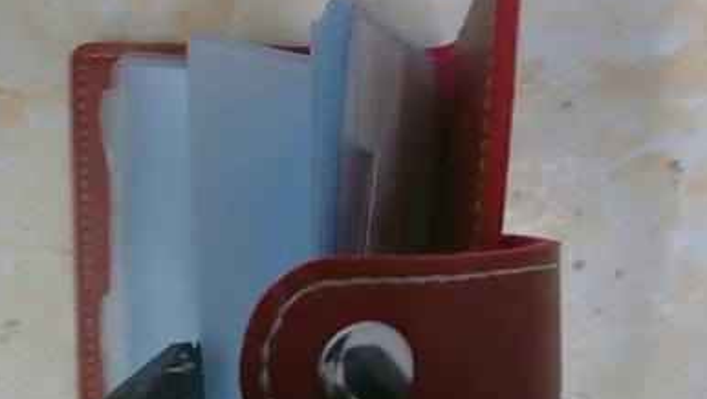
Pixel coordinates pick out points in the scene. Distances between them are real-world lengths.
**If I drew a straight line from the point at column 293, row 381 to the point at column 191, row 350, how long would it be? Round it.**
0.06 meters

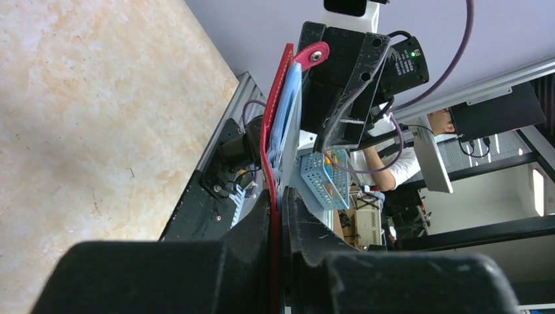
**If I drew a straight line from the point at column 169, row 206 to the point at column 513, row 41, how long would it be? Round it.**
0.81 meters

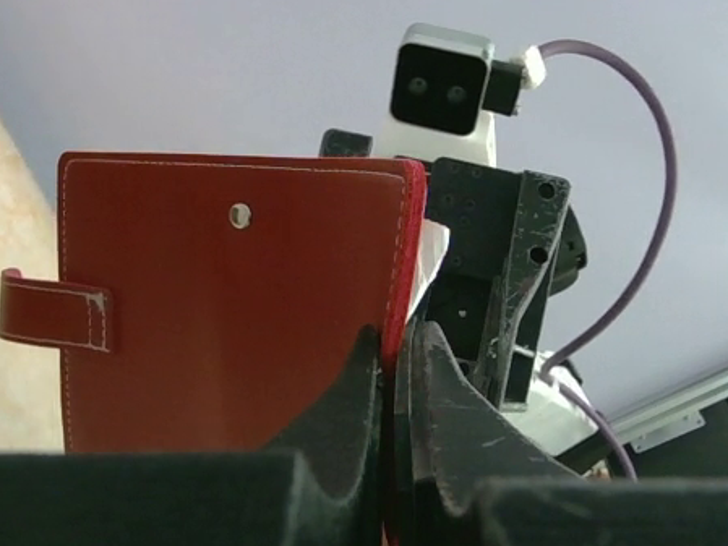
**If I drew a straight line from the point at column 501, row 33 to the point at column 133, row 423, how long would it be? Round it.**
0.72 meters

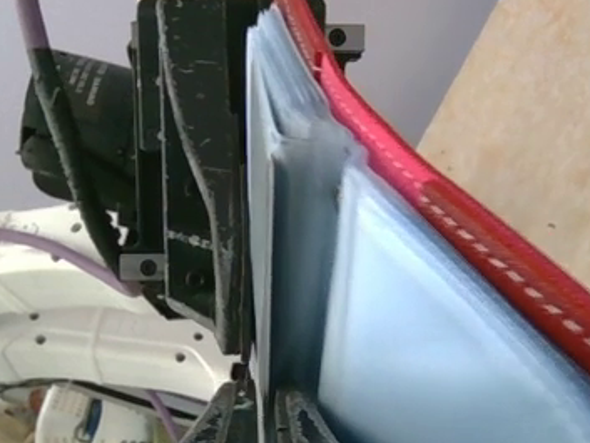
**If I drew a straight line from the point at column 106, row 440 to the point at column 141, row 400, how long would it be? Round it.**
0.10 meters

